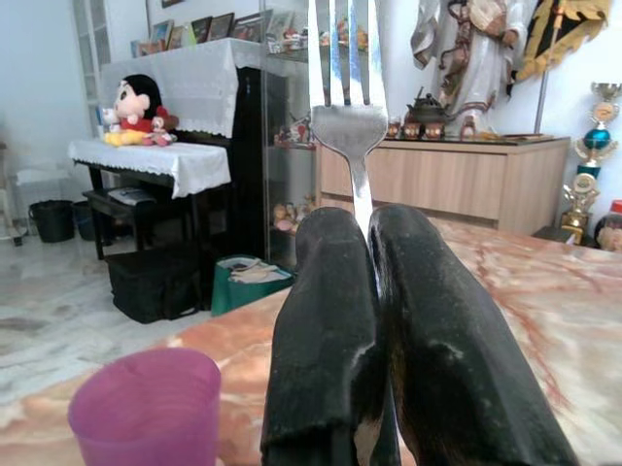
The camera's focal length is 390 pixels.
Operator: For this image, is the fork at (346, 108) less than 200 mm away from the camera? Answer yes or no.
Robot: Yes
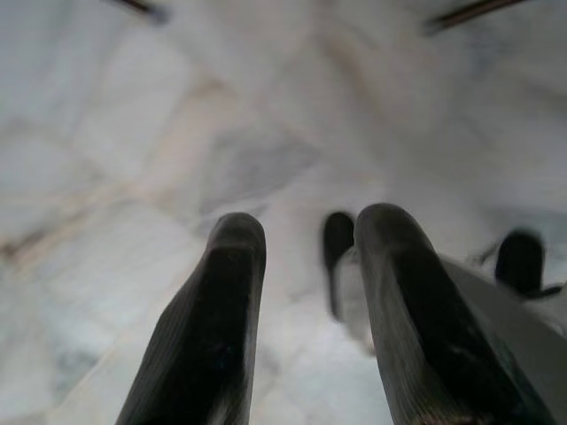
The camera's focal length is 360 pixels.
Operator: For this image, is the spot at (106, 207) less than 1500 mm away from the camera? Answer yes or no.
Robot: Yes
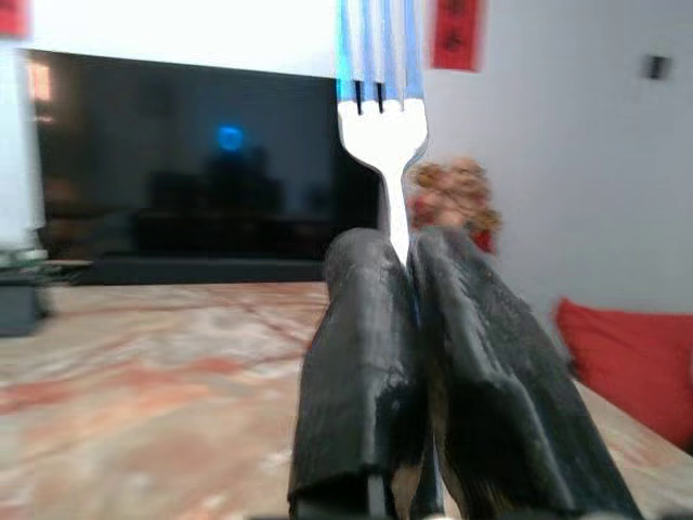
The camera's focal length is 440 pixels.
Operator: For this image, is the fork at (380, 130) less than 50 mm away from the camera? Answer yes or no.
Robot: No
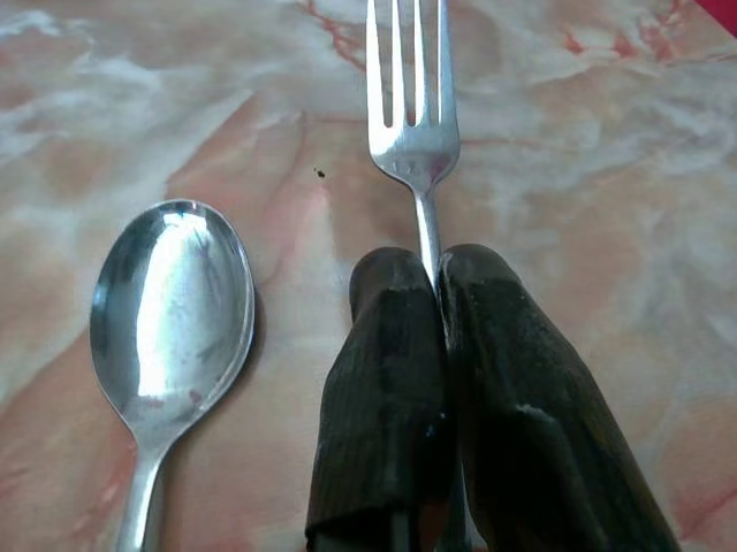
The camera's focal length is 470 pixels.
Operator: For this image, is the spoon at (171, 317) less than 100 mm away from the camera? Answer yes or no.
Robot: No
